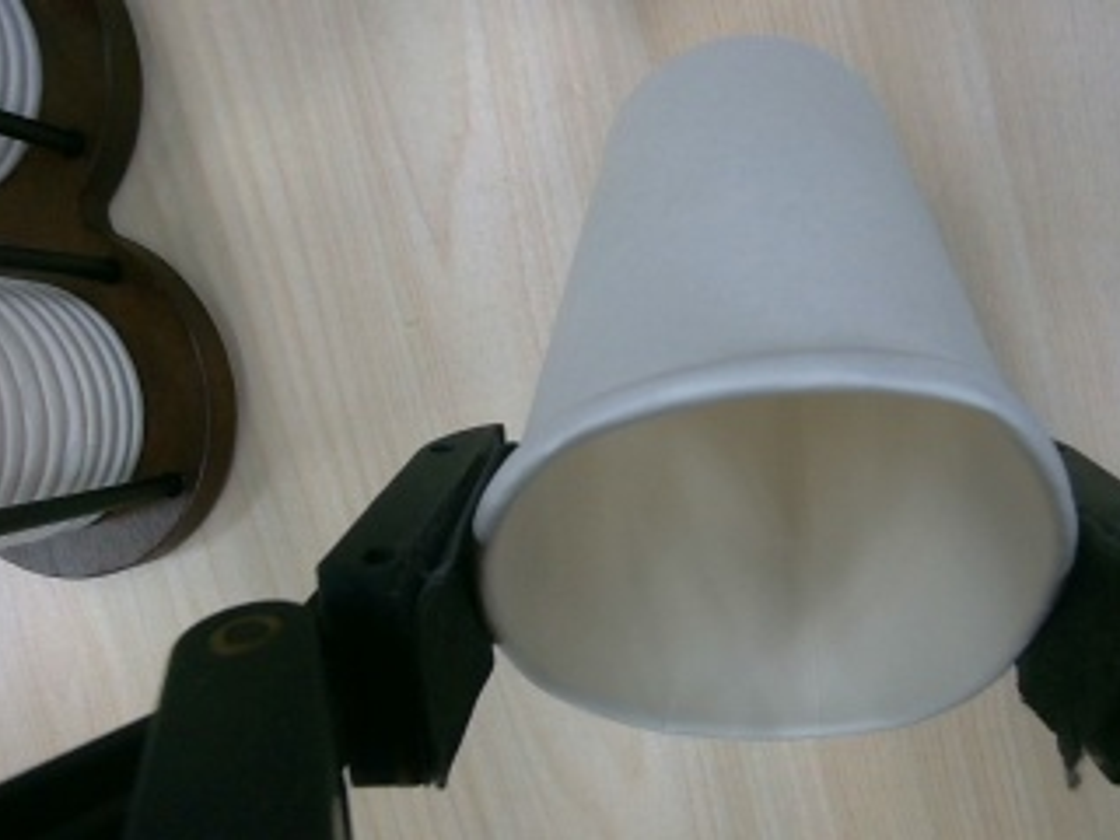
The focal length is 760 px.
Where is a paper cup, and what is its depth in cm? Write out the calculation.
Location: (750, 603)
Opposite edges: (705, 734), (905, 162)
Span in pixels = sqrt((905 - 705)**2 + (734 - 162)**2) = 606 px
Real span ~ 7.1 cm
Distance from the camera = focal length * real span / span in pixels = 760 * 7.1 / 606 = 8.9 cm
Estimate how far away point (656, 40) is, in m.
0.196
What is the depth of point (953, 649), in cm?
8.3
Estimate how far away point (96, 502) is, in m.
0.192
